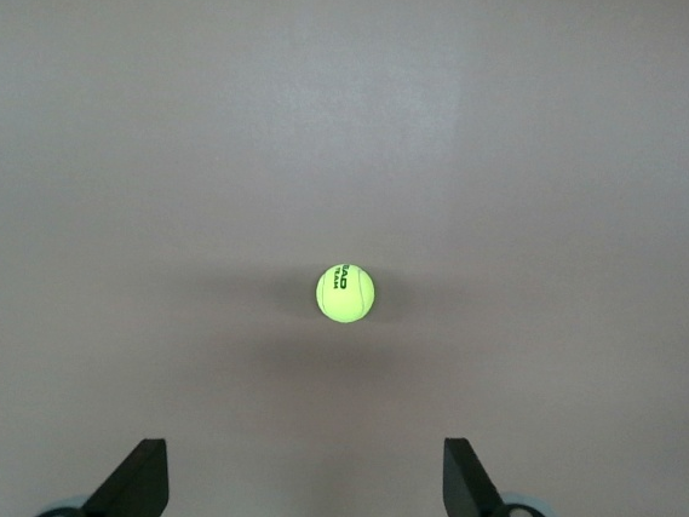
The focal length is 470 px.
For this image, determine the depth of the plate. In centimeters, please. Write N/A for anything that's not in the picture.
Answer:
N/A
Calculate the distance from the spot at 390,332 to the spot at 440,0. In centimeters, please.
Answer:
Approximately 38 cm.
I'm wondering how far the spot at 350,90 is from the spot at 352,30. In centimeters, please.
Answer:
Approximately 6 cm.
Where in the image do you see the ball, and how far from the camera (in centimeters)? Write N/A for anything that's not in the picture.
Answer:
345,293, 50 cm
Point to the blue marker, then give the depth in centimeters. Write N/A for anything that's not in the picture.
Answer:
N/A
